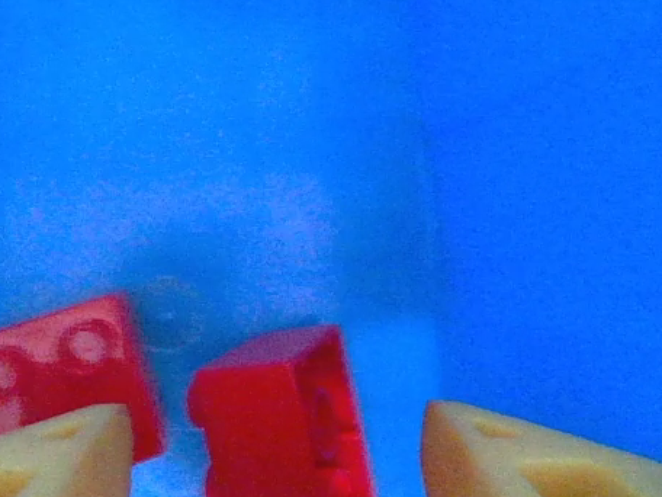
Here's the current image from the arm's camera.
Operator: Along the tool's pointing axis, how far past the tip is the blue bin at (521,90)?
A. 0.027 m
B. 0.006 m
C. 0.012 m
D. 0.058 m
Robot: A.
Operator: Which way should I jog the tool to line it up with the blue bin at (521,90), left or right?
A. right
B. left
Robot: A.
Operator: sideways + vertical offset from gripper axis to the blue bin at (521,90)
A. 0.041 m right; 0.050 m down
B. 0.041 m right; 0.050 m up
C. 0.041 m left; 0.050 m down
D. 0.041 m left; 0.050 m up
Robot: B.
